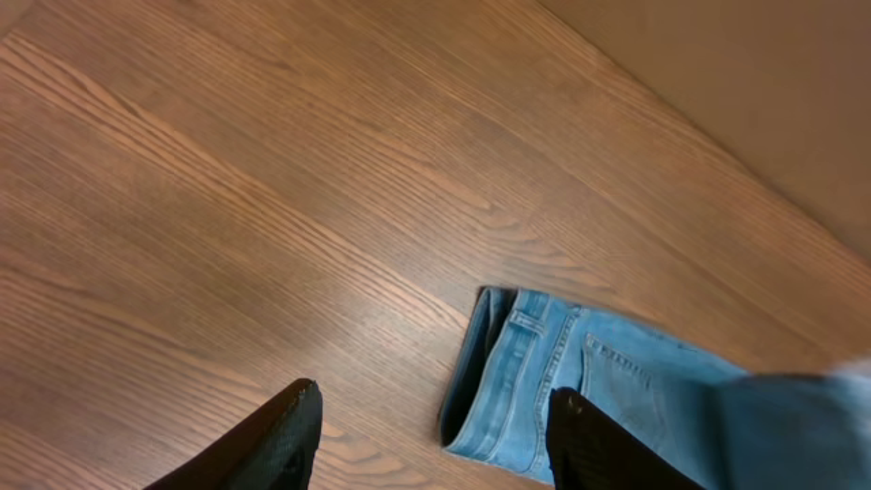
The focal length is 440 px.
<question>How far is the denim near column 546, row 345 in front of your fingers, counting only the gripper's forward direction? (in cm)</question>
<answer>About 29.4 cm.</answer>
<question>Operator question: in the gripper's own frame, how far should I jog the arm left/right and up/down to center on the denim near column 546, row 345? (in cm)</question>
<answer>Right 11.3 cm and down 22.0 cm.</answer>
